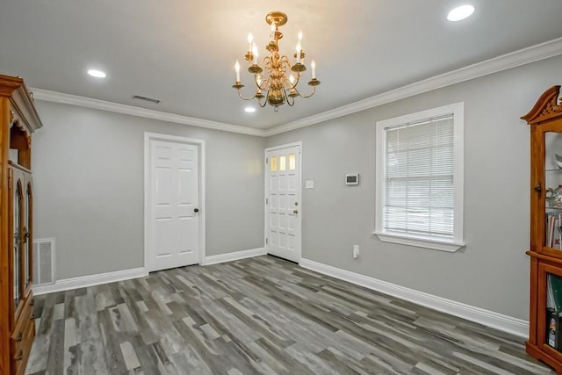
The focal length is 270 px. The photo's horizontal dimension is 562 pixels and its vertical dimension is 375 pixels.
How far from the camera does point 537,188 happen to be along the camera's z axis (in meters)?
2.15

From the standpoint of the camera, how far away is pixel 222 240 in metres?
5.08

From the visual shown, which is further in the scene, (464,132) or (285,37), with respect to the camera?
(464,132)

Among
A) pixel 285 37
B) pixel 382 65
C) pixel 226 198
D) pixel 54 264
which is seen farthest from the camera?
pixel 226 198

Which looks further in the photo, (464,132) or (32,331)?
(464,132)

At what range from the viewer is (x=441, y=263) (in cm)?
300

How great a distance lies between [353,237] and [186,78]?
301 centimetres

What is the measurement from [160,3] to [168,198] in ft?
10.6

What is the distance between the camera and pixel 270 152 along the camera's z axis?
5.58 metres

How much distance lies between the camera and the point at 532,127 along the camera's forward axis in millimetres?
2215

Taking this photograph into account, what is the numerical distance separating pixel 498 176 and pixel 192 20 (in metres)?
3.03

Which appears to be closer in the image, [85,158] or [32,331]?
[32,331]

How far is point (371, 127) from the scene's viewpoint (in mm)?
3725

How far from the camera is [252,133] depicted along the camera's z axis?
5.49 meters

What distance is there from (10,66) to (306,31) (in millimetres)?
2967

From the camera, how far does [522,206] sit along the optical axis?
8.15ft

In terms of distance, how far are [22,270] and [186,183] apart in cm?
270

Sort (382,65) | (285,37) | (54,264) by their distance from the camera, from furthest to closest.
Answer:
(54,264), (382,65), (285,37)

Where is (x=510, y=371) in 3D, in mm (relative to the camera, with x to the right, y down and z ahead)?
(1687, 1355, 1996)

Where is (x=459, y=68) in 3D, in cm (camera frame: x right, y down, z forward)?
(183, -121, 278)

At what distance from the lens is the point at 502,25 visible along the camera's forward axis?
205cm

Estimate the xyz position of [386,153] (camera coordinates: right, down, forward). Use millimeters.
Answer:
(1401, -453, 3598)

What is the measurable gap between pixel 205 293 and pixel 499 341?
10.2 feet
